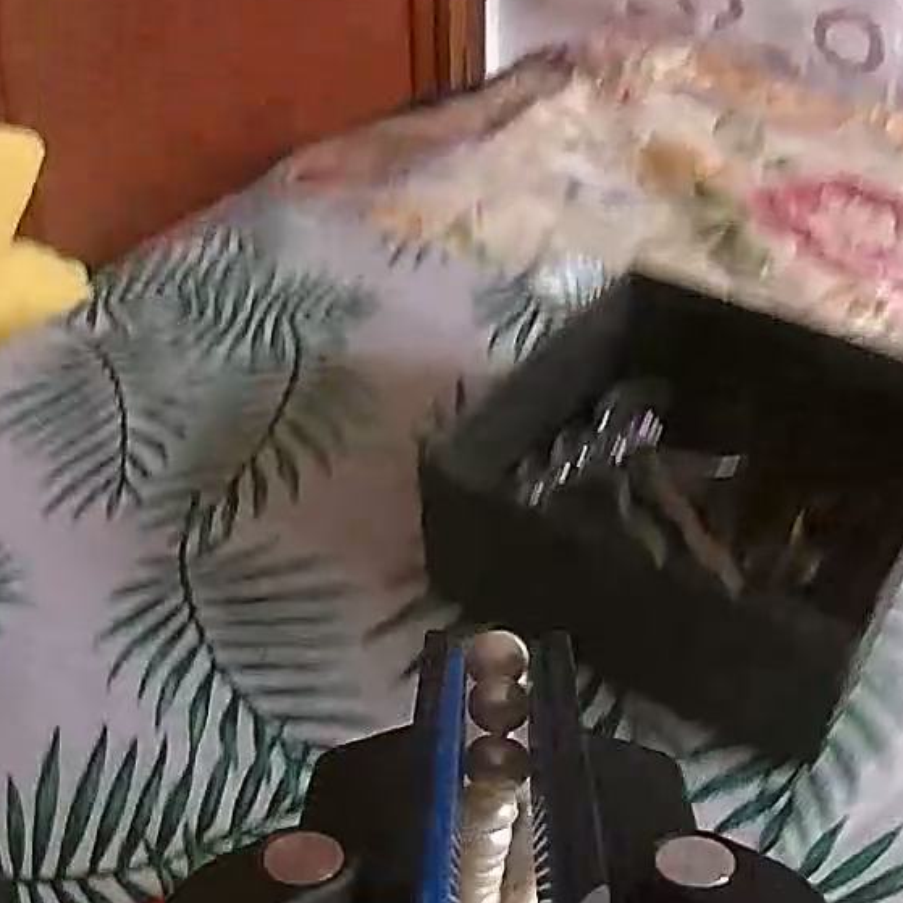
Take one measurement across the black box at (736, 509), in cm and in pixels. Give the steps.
Actual size ≈ 13.5 cm
Edges: (487, 396), (895, 581)
Size in pixels = √((895 − 487)² + (581 − 396)²) = 448 px
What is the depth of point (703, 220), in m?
1.08
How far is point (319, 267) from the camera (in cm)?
46.3
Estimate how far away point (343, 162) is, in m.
1.08
